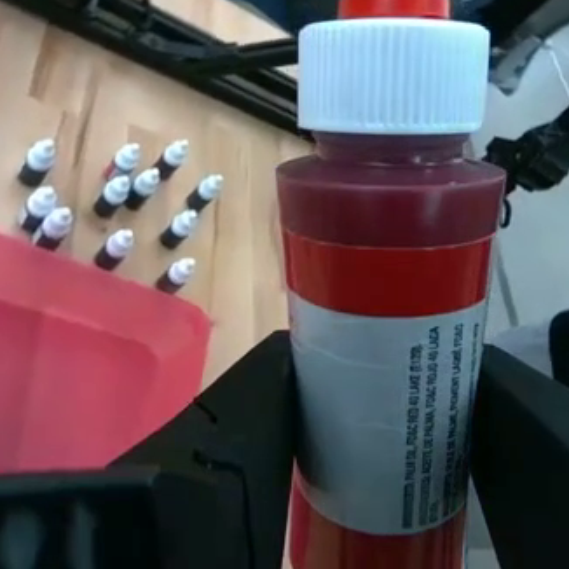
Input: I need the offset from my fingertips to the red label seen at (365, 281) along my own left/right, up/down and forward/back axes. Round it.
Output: 1 centimeter left / 3 centimeters up / 3 centimeters back
